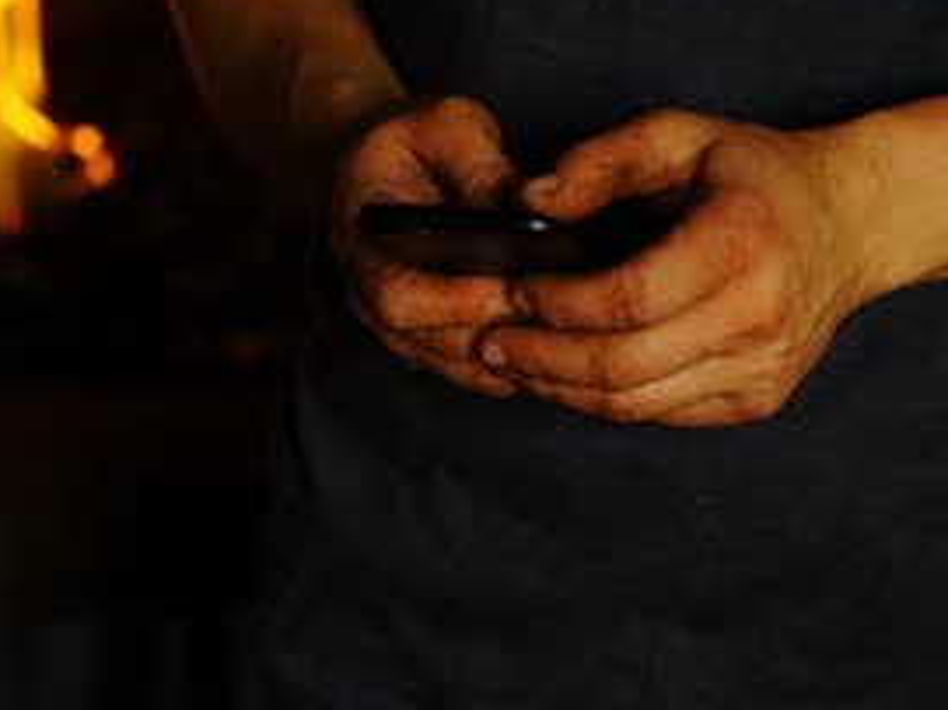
What distance separates the dark smartphone at (470, 239) from the camera?
(A) 124 cm (B) 214 cm
A
How distant is the point at (680, 480) from the dark smartphone at (470, 239)?
(A) 21 cm (B) 39 cm (C) 11 cm
A
Not the pixel distance, the real one: how far is the point at (827, 519) from the point at (596, 365)?
(A) 4 cm (B) 7 cm (C) 22 cm (D) 12 cm
C
Please report the distance between the lens and the point at (680, 480).
(A) 91 cm (B) 60 cm (C) 140 cm
C
